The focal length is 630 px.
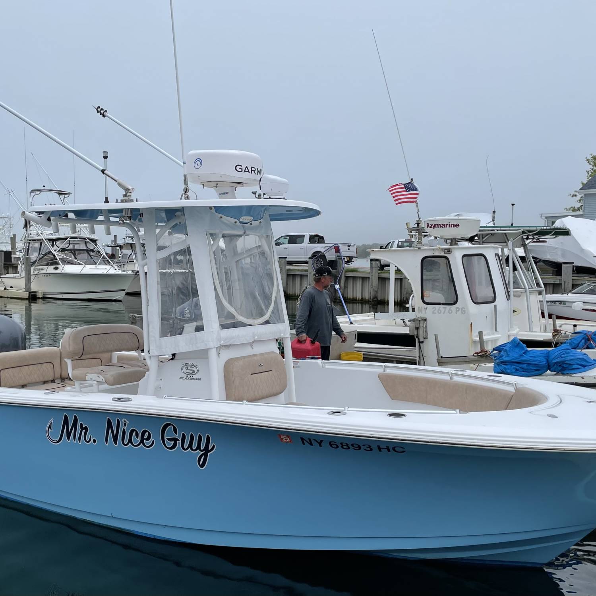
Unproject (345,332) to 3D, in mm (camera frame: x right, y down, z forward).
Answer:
(675, 494, 8992)

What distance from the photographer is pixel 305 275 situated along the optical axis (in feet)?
79.9

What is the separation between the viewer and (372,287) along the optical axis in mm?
22531

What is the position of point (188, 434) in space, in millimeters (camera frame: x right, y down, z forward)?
(-709, 881, 4082)

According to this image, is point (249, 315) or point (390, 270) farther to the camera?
point (390, 270)

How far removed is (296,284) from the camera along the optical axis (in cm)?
2461

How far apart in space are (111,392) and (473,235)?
6060 millimetres

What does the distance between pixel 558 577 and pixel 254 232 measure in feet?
10.7

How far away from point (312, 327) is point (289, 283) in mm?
17574

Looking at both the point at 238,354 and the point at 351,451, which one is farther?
the point at 238,354

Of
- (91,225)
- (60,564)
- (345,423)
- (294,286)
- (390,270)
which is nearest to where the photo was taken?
(345,423)

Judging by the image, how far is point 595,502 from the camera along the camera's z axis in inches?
147

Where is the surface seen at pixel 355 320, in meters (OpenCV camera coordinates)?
(1.02, 0.39, 11.27)

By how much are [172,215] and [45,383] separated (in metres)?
2.12

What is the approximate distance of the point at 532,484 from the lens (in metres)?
3.69

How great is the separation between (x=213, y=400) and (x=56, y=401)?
3.78 feet

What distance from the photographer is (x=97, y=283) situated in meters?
26.6

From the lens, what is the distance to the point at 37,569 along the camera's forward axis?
171 inches

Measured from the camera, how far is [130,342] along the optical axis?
5.96 metres

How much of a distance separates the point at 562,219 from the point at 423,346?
669 inches

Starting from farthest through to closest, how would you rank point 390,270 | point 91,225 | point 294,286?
point 294,286
point 390,270
point 91,225

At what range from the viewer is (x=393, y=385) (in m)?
5.27

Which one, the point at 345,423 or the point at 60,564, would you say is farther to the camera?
the point at 60,564
